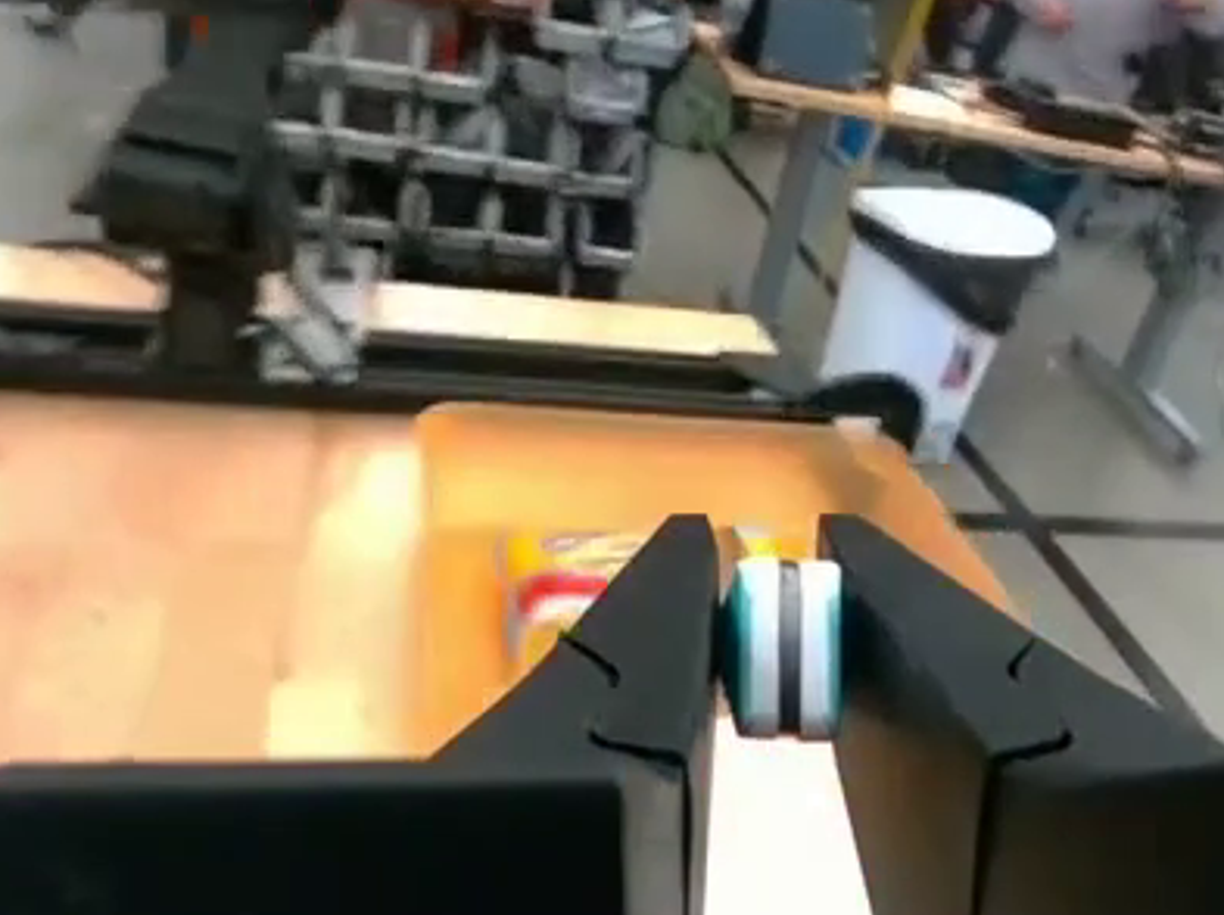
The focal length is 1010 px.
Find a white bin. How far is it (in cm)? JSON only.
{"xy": [951, 247], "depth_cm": 198.2}
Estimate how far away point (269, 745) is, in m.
0.380
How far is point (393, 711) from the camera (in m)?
0.404
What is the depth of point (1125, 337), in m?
3.266
